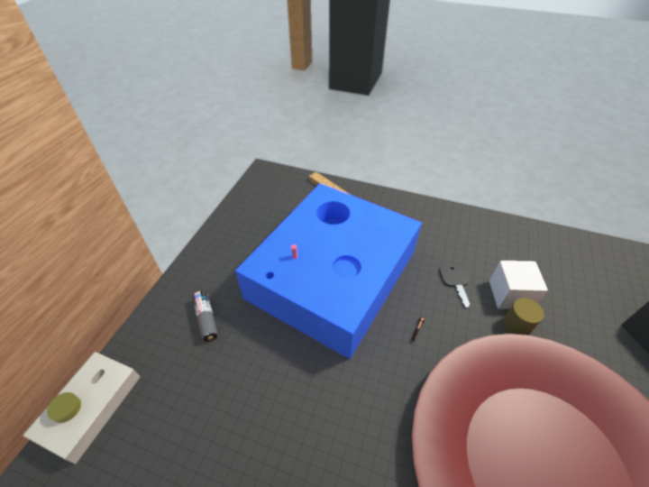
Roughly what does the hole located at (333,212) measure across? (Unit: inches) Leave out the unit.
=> 1.4
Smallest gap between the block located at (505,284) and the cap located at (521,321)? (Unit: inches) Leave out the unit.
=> 0.2
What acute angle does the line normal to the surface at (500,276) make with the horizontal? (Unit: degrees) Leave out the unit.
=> 1
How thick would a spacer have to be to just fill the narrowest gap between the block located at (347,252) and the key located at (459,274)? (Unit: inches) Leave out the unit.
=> 1.3
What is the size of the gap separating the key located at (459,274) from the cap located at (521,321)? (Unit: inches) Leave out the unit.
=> 1.3
